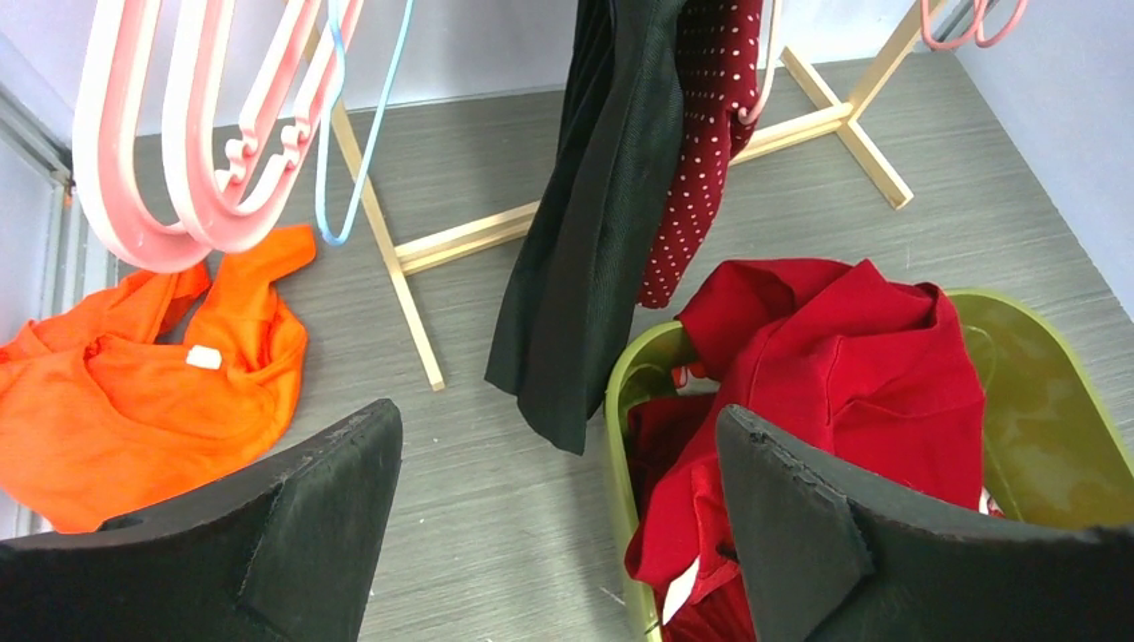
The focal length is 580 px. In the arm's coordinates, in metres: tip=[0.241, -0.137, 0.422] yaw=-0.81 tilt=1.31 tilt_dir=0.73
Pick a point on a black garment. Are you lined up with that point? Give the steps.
Black garment: at (585, 253)
Where the gripper would land if it went straight down: (513, 536)
Error right in the image ≈ 0.023 m
Error up in the image ≈ 0.112 m
Image right, in the arm's axes = (cos(yaw), sin(yaw)) = (cos(-0.81), sin(-0.81)) = (0.689, -0.724)
Image up, in the arm's axes = (-sin(yaw), cos(yaw)) = (0.724, 0.689)
Move = error right × image right + error up × image up = 0.023 × (0.689, -0.724) + 0.112 × (0.724, 0.689) = (0.097, 0.061) m
Goal = tip + move = (0.241, -0.137) + (0.097, 0.061) = (0.338, -0.076) m
Length of the move = √(0.097² + 0.061²) = 0.115 m
Lined up (within 0.02 m)? 0.115 ≥ 0.02, so no
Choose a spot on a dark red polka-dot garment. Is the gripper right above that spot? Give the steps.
Dark red polka-dot garment: at (726, 40)
Where the gripper would land if it went straight down: (513, 536)
Error right in the image ≈ 0.099 m
Error up in the image ≈ 0.232 m
Image right, in the arm's axes = (cos(yaw), sin(yaw)) = (cos(-0.81), sin(-0.81)) = (0.689, -0.724)
Image up, in the arm's axes = (-sin(yaw), cos(yaw)) = (0.724, 0.689)
Move = error right × image right + error up × image up = 0.099 × (0.689, -0.724) + 0.232 × (0.724, 0.689) = (0.236, 0.088) m
Goal = tip + move = (0.241, -0.137) + (0.236, 0.088) = (0.477, -0.049) m
Length of the move = √(0.236² + 0.088²) = 0.252 m
Lined up (within 0.02 m)? 0.252 ≥ 0.02, so no
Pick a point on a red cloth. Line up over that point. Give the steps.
Red cloth: at (828, 344)
Where the gripper would land if it went straight down: (513, 536)
Error right in the image ≈ 0.180 m
Error up in the image ≈ 0.091 m
Image right, in the arm's axes = (cos(yaw), sin(yaw)) = (cos(-0.81), sin(-0.81)) = (0.689, -0.724)
Image up, in the arm's axes = (-sin(yaw), cos(yaw)) = (0.724, 0.689)
Move = error right × image right + error up × image up = 0.180 × (0.689, -0.724) + 0.091 × (0.724, 0.689) = (0.190, -0.068) m
Goal = tip + move = (0.241, -0.137) + (0.190, -0.068) = (0.431, -0.205) m
Length of the move = √(0.190² + (-0.068)²) = 0.202 m
Already lined up (within 0.02 m)? 0.202 ≥ 0.02, so no
